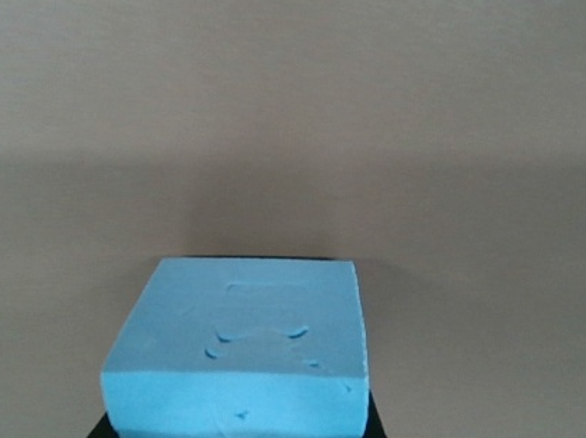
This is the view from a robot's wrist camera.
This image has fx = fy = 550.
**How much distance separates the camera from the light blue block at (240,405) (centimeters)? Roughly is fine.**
12

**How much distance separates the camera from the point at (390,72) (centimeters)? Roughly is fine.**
17

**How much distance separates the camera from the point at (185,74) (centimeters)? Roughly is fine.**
17

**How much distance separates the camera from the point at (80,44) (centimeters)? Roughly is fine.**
16

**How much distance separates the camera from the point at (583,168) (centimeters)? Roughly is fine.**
17

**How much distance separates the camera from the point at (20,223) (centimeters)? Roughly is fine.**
18

